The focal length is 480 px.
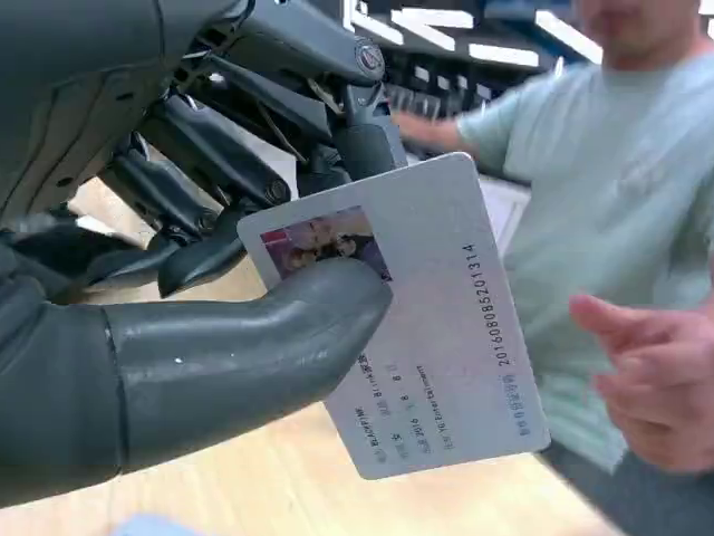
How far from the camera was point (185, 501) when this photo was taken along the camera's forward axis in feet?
1.025

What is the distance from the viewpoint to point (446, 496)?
39.7cm

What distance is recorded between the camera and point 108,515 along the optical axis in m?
0.284

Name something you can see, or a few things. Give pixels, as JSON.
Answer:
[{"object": "white card", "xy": [409, 318]}]

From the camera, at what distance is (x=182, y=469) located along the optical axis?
336mm

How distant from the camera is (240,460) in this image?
1.192ft

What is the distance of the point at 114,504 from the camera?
0.959 feet

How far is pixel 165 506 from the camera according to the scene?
0.305 metres

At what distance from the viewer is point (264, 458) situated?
37.3 cm
